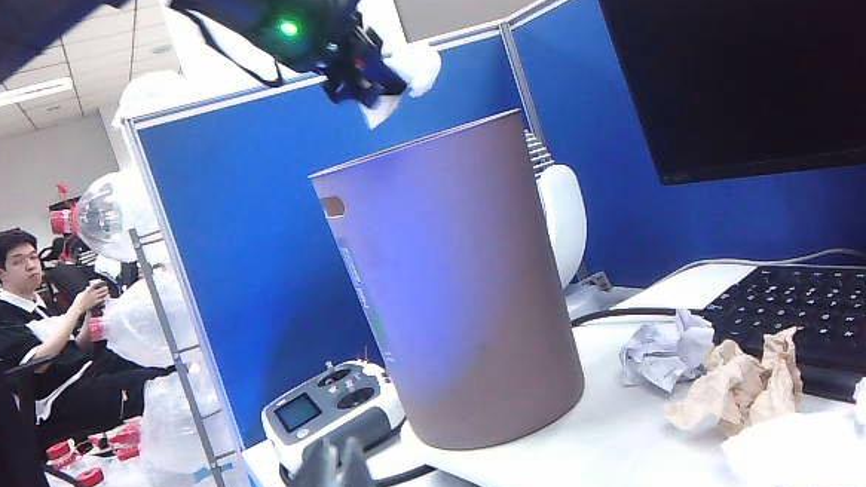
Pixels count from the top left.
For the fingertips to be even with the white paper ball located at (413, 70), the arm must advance 17 in.
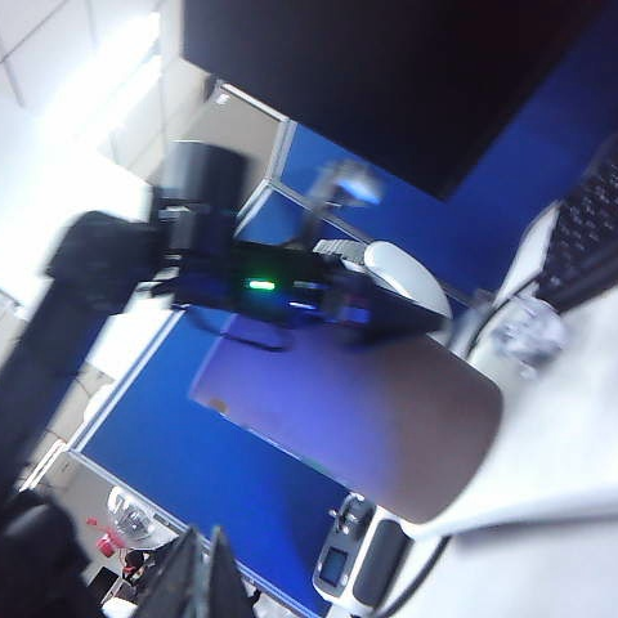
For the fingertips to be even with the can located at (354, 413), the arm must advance 13 in.
